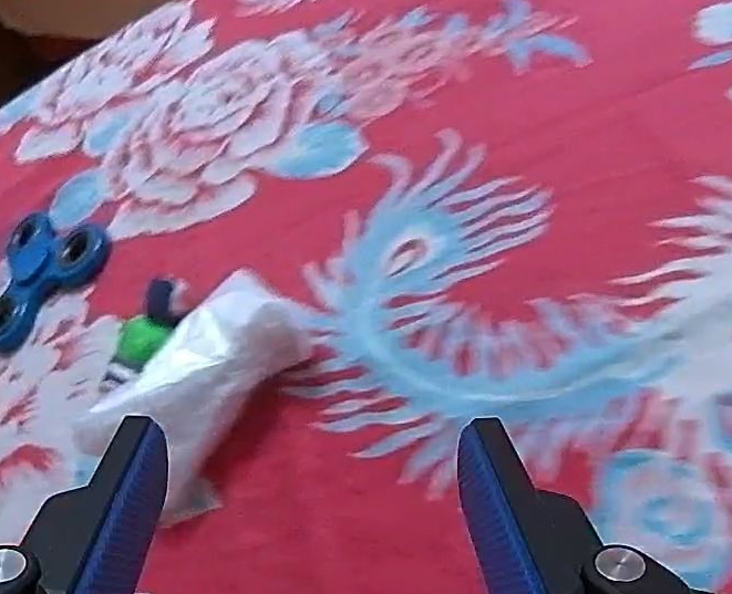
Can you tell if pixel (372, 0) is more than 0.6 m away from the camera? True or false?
false
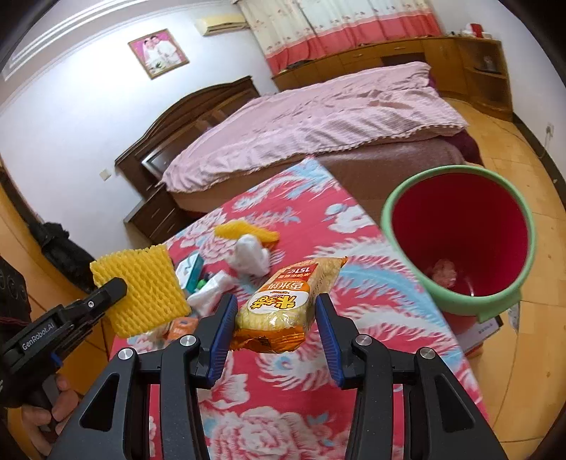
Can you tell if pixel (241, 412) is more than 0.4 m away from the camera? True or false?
false
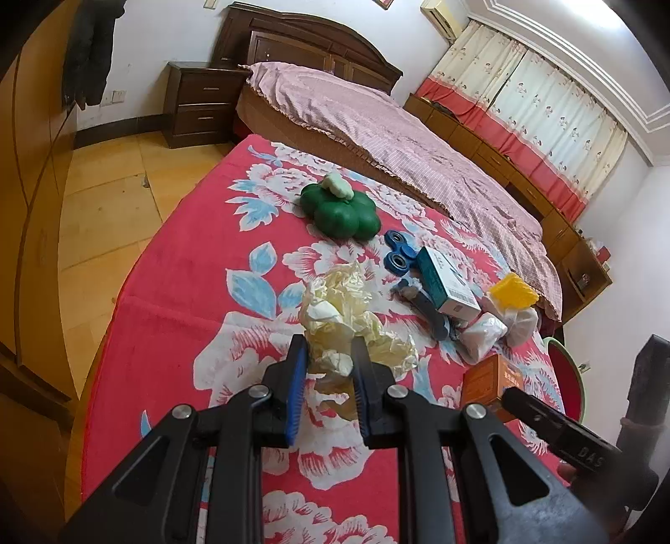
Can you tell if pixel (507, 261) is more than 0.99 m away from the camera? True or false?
false
